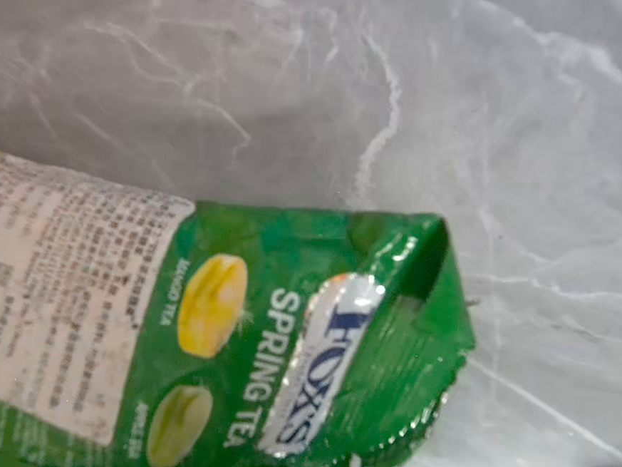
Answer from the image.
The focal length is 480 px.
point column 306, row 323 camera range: 9.4 cm
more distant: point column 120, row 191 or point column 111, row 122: Point column 111, row 122
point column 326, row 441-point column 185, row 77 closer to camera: Point column 326, row 441
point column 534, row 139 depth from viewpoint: 12.6 cm
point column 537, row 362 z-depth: 12.3 cm
